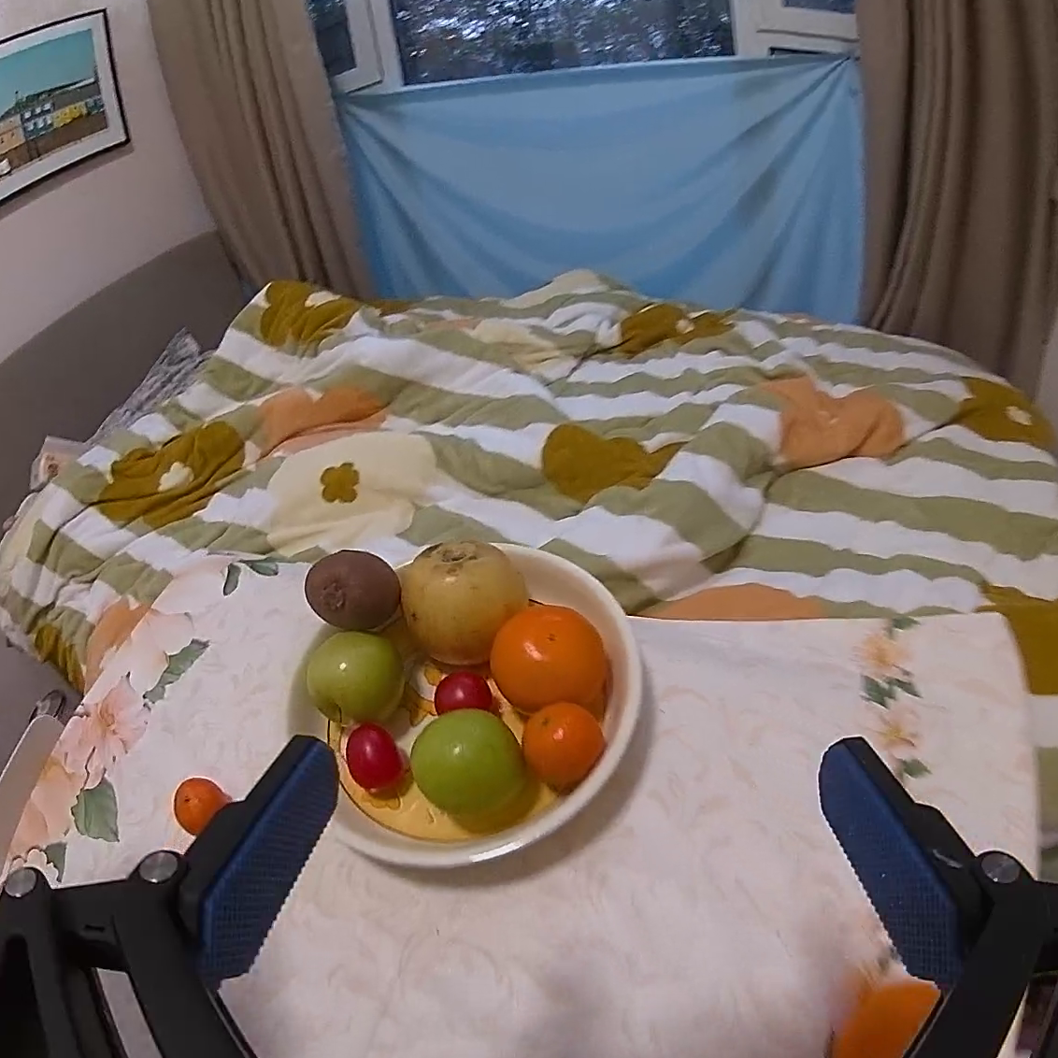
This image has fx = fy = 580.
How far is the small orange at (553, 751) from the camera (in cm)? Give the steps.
True span ≈ 3.7 cm
Opposite edges: (532, 772), (591, 714)
Span in pixels = √((591 - 532)² + (772 - 714)²) = 83 px
Distance from the camera = focal length · true span / span in pixels = 580 · 3.7 / 83 = 25.9 cm
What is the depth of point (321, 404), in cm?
87.6
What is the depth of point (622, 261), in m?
1.293
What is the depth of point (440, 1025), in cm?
19.7
